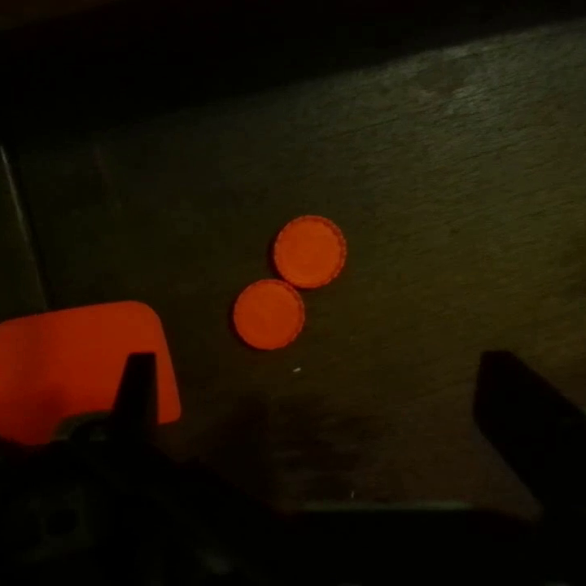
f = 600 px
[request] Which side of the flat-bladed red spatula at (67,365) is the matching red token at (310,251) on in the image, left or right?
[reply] Right
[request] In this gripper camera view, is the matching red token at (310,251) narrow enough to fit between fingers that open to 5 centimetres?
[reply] Yes
